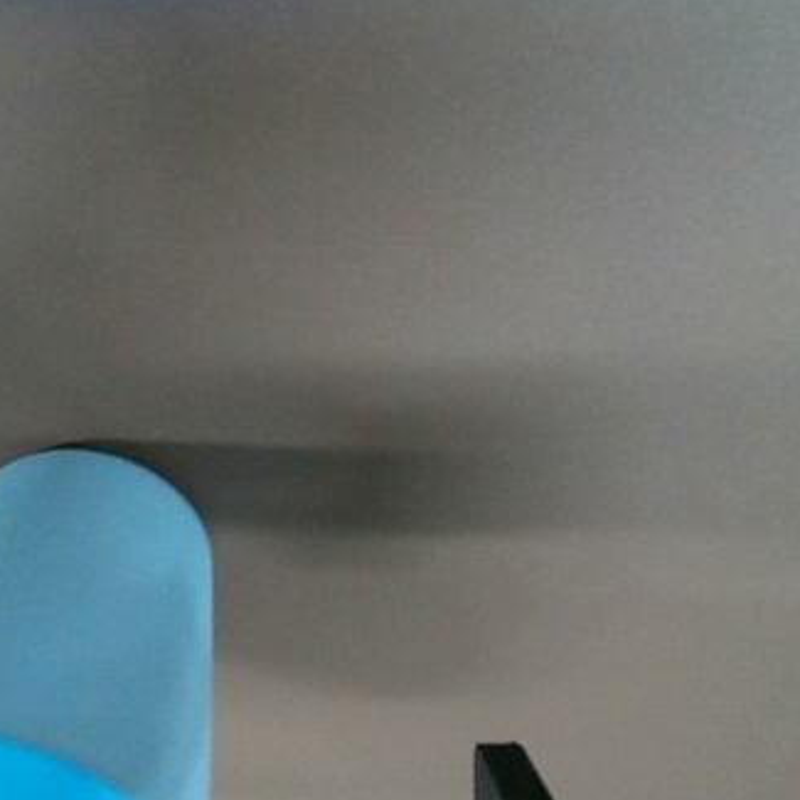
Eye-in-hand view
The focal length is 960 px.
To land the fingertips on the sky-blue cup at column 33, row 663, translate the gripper 25mm to the left, 21mm up and 9mm back.
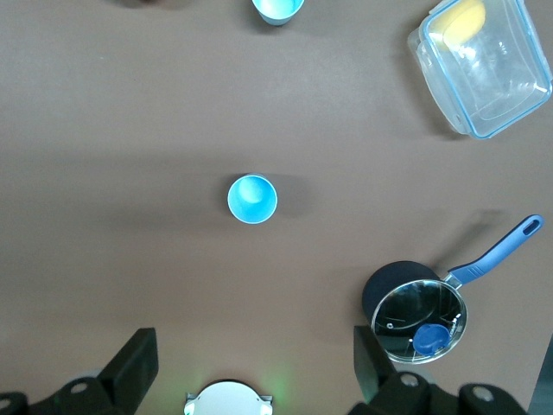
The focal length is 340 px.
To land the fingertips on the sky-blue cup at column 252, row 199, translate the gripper 31mm to the left, 27mm up and 434mm forward.
